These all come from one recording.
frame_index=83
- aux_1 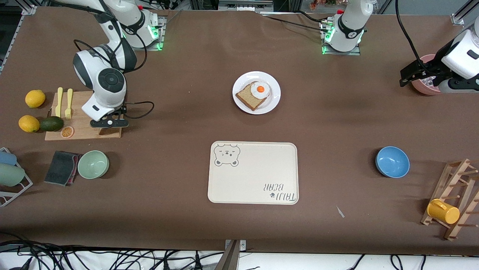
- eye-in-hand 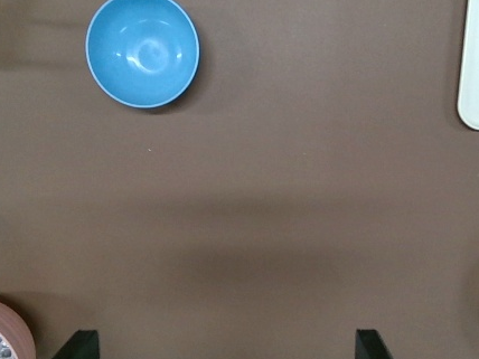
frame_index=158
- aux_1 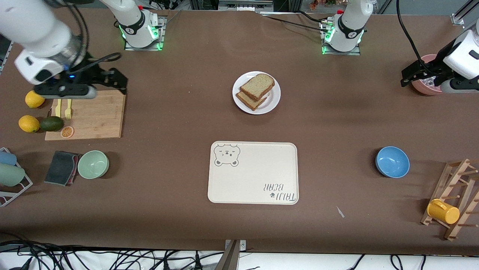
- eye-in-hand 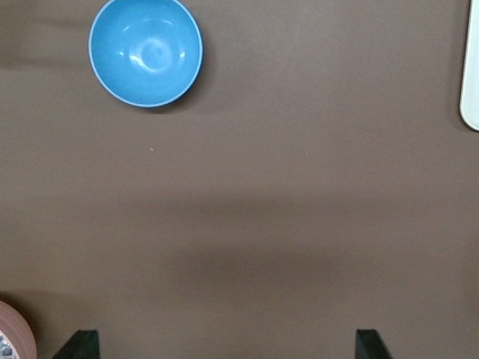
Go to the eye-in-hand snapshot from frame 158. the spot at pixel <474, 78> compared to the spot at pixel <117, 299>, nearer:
the spot at pixel <474, 78>
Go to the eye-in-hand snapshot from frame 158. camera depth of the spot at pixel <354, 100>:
56 centimetres
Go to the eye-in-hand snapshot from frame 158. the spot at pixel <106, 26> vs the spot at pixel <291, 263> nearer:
the spot at pixel <106, 26>
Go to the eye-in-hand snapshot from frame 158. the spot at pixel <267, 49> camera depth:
55 centimetres
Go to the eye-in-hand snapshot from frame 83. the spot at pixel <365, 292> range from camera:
60 centimetres
